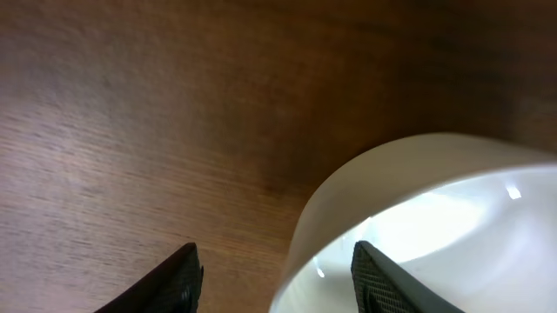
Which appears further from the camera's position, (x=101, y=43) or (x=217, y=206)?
(x=217, y=206)

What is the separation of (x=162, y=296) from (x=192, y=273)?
0.022m

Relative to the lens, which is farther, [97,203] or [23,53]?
[97,203]

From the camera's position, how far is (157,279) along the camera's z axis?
68mm

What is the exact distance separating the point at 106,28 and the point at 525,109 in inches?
5.75

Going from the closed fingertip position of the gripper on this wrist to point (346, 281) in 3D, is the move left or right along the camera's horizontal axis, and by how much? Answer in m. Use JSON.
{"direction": "right", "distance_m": 0.033}

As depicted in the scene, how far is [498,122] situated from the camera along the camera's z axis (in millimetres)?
101

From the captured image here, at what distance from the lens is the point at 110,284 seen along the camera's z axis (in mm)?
144

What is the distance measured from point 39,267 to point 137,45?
127mm

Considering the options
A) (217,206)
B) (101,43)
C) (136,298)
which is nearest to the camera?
(136,298)

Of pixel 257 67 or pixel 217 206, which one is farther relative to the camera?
pixel 217 206

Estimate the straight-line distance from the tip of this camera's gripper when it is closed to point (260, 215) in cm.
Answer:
2.9

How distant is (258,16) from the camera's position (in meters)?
0.088

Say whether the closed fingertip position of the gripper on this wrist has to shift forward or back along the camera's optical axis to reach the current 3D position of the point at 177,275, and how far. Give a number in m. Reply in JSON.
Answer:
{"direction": "back", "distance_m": 0.021}

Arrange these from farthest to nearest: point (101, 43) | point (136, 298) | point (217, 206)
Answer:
1. point (217, 206)
2. point (101, 43)
3. point (136, 298)

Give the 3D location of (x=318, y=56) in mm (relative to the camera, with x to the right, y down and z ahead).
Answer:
(13, -34, 93)

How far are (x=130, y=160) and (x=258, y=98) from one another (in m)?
0.058

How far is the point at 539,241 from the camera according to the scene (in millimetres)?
116

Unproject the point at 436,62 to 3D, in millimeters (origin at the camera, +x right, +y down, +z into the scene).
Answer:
(52, -32, 93)

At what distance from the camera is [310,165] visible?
111 millimetres

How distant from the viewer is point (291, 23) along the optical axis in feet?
0.292

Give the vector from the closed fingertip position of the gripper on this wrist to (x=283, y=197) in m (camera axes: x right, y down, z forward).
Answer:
(0.003, -0.017, 0.023)

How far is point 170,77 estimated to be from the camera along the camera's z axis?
98 millimetres

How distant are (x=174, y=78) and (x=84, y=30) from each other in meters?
0.031

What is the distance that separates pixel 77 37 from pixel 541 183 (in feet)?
0.569

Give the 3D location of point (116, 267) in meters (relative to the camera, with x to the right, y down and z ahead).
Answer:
(-0.081, 0.055, 0.139)

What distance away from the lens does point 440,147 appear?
0.311ft
